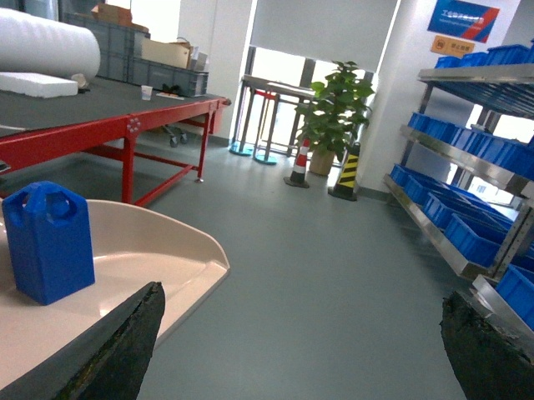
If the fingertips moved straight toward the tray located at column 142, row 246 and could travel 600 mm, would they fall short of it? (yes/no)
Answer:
no
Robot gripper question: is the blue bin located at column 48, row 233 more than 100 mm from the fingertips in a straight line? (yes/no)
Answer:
yes
